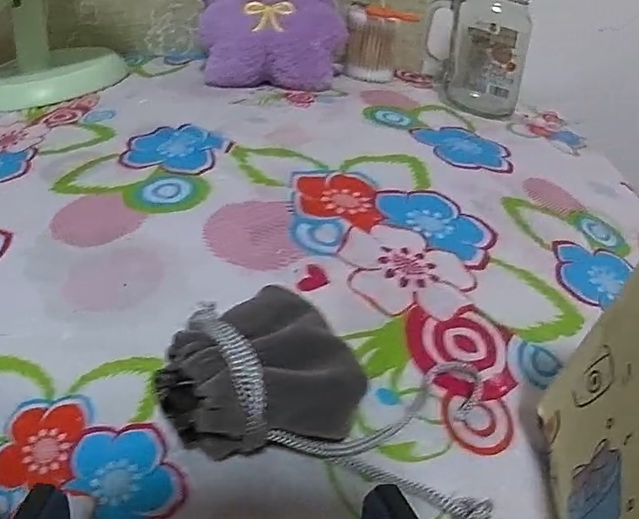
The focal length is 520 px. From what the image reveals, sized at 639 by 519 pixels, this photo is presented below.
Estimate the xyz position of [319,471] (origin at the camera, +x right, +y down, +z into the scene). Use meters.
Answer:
(0.002, 0.067, 0.158)

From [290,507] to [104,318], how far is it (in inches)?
4.47

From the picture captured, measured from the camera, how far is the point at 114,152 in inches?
13.33

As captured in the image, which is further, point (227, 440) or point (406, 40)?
point (406, 40)

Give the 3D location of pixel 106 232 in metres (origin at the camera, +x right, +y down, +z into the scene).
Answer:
(-0.109, -0.017, 0.255)

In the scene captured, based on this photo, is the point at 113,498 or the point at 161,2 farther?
the point at 161,2

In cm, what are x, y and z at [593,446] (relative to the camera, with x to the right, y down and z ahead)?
(8.7, 5.1, 13.6)

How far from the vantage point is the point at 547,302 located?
252 mm

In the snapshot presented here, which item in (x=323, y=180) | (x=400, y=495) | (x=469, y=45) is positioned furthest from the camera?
(x=469, y=45)

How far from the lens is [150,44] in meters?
0.579

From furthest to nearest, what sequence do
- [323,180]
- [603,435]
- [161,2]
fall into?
1. [161,2]
2. [323,180]
3. [603,435]

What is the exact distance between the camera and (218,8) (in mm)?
453

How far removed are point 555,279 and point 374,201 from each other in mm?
114

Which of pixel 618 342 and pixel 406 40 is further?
pixel 406 40

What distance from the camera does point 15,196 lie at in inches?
11.14

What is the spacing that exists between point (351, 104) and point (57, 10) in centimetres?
39.0

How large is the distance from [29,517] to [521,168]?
40.3cm

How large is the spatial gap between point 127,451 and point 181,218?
0.146 metres

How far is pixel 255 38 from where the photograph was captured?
0.449 meters

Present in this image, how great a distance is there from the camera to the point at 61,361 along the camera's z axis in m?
0.181

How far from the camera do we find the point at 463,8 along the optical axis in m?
0.453

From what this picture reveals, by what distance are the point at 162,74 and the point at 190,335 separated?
435mm

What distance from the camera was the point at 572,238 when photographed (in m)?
0.314
